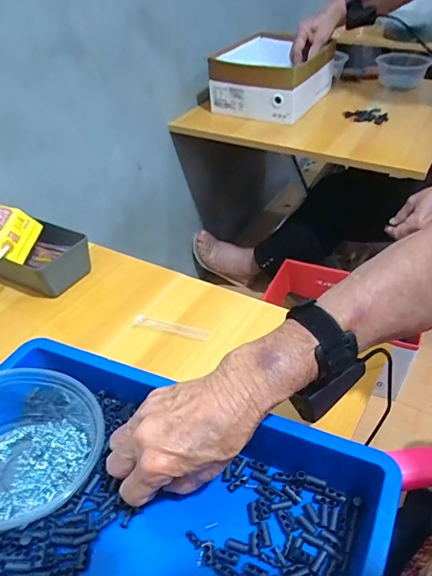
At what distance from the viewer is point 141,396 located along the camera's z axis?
0.39m

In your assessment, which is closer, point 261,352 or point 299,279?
point 261,352

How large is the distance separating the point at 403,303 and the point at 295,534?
0.20 m

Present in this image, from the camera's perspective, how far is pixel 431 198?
0.74 metres

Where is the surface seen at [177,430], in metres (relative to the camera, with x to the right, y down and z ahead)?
(-0.027, 0.104, 0.279)

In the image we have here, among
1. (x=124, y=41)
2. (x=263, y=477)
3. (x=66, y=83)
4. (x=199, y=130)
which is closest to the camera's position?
(x=263, y=477)

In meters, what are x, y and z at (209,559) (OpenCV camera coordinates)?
(-0.005, 0.213, 0.284)

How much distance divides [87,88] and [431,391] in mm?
982

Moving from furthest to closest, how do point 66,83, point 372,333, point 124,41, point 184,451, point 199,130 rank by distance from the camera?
point 199,130 > point 124,41 > point 66,83 > point 372,333 > point 184,451

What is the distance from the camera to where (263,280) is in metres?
1.27

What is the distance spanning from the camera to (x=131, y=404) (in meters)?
0.38

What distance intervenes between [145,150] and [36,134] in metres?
0.28

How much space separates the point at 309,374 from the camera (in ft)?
0.95

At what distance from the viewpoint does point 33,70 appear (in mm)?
705

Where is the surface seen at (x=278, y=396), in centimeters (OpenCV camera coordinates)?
(4.6, 8.2, 28.4)

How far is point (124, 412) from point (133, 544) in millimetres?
121

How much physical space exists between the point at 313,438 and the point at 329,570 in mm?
100

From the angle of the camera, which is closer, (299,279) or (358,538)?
(358,538)

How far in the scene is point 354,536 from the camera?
0.28 metres

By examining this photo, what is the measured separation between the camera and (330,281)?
1061mm

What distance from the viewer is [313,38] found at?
1.06 metres

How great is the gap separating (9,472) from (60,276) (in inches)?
11.27

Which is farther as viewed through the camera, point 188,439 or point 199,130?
point 199,130
